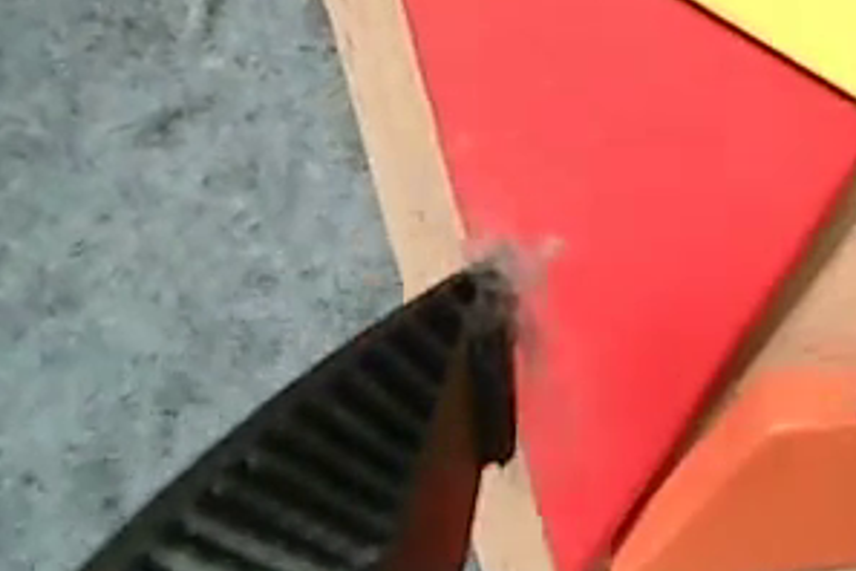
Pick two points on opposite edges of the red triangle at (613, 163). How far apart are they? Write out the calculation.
Physical size ≈ 4.7 cm
Endpoints: (459, 205), (851, 100)
Size in the image = √((851 - 459)² + (205 - 100)²) = 406 px
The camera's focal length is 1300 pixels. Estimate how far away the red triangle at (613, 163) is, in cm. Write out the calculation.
Distance from the camera = focal length × physical size / size in the image = 1300 × 4.7 / 406 = 15.0 cm
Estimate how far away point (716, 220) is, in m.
0.146
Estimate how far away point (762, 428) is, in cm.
14.3
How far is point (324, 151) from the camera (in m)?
0.164
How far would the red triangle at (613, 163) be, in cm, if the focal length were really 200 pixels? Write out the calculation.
Distance from the camera = focal length × physical size / size in the image = 200 × 4.7 / 406 = 2.3 cm
